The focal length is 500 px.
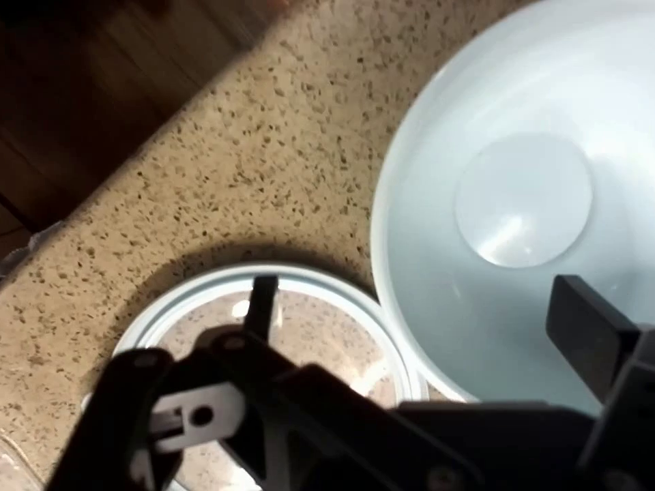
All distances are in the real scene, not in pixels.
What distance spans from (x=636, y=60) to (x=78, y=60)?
1088mm

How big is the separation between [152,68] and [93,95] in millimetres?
139

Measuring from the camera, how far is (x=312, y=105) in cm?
26.3

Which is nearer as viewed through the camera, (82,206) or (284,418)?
(284,418)

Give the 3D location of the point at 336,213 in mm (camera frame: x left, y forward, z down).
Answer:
(-5, 277, -18)

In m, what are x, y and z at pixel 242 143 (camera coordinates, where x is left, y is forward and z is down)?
(0.045, 0.266, -0.054)

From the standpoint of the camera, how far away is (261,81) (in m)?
0.260

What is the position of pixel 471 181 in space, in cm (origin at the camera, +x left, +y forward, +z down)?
(-7.9, 27.4, -3.5)

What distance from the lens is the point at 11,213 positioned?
3.386ft

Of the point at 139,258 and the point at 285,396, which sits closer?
the point at 285,396

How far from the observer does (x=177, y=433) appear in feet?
0.366

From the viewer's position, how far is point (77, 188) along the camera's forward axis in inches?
42.91

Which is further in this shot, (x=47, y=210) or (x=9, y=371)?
(x=47, y=210)

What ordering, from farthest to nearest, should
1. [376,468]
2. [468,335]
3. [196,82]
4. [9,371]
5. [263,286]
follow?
[196,82], [9,371], [468,335], [263,286], [376,468]

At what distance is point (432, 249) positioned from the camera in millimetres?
266

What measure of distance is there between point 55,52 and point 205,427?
1.153 meters

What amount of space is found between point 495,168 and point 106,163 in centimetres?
100.1

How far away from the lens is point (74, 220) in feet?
0.900

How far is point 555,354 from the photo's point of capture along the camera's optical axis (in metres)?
0.269

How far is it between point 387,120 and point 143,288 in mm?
164

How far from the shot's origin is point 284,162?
10.60 inches

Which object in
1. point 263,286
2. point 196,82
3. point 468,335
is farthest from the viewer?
point 196,82

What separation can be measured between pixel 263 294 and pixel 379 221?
7.3cm
